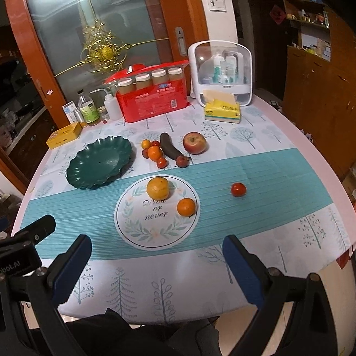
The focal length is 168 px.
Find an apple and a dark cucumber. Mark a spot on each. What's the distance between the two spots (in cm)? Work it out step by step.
Apple: at (194, 142), depth ~ 44.4 cm
Dark cucumber: at (170, 149), depth ~ 47.2 cm
Difference across the image ~ 6.6 cm
Depth difference = 47.2 - 44.4 = 2.8 cm
Straight-line distance = sqrt(difference across the image**2 + depth difference**2) = sqrt(6.6**2 + 2.8**2) = 7.2 cm
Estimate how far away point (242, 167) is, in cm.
41.5
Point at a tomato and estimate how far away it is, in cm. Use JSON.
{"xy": [238, 189], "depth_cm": 35.0}
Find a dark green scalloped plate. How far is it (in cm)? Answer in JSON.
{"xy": [80, 175], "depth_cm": 52.2}
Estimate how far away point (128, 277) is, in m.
0.30
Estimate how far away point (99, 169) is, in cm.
51.9
